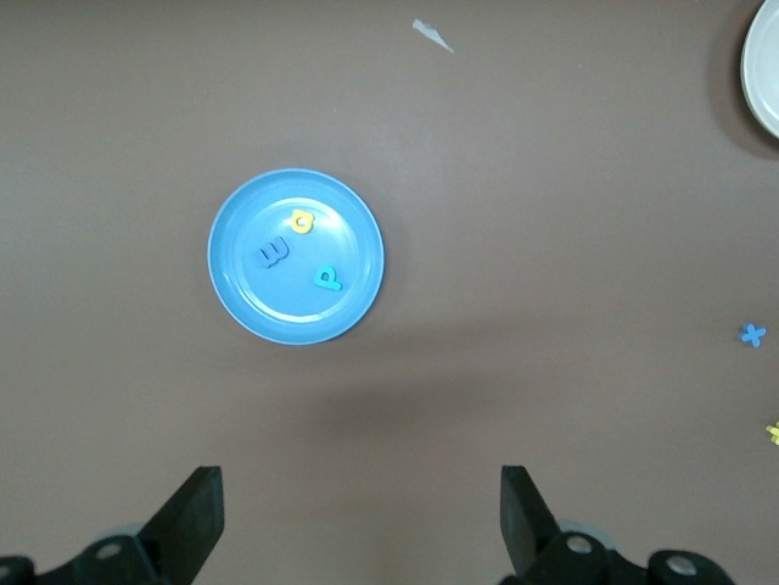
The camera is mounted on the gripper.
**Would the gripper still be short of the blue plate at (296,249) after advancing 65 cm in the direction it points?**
No

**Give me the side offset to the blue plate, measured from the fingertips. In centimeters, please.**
10.3 cm left

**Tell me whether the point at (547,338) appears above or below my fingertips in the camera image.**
Above

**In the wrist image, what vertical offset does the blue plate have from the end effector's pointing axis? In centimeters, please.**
8.4 cm up

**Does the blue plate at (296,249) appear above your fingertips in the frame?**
Yes

